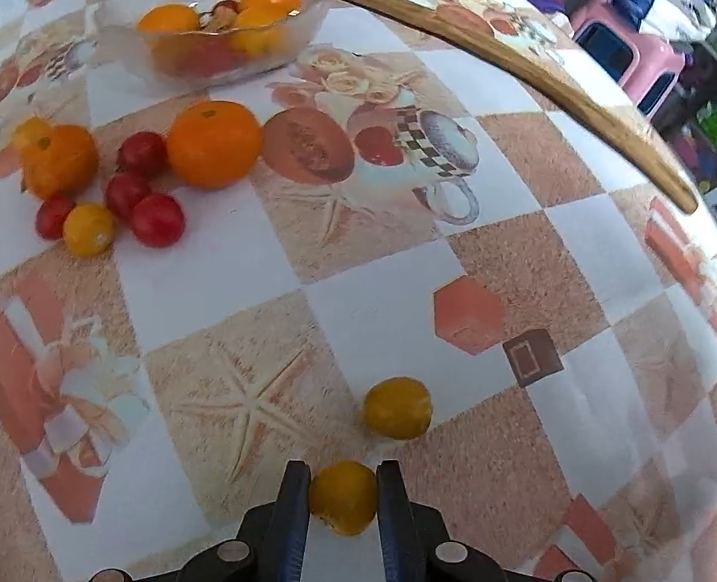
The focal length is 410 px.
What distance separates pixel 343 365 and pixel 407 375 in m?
0.02

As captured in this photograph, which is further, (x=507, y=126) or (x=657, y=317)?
(x=507, y=126)

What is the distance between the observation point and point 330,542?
11.6cm

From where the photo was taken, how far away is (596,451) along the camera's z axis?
0.14 metres

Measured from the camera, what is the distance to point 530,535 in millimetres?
126

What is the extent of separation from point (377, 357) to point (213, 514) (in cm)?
7.9

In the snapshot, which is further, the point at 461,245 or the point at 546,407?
the point at 461,245

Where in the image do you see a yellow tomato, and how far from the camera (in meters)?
[345,497], 0.102 meters

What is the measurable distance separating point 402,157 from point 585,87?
195mm

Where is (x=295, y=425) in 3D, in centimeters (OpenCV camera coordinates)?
(-2.1, 4.4, 13.0)

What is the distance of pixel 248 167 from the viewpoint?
15.6cm

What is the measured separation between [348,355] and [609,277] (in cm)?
14.2

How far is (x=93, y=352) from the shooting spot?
0.13m

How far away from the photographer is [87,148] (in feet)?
0.46

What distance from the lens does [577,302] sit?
0.17 m

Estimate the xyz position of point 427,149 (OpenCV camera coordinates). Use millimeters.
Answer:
(33, -70, 192)

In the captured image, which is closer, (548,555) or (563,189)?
(548,555)

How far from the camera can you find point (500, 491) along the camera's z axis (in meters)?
0.13

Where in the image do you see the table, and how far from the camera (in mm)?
[220,286], 146 mm
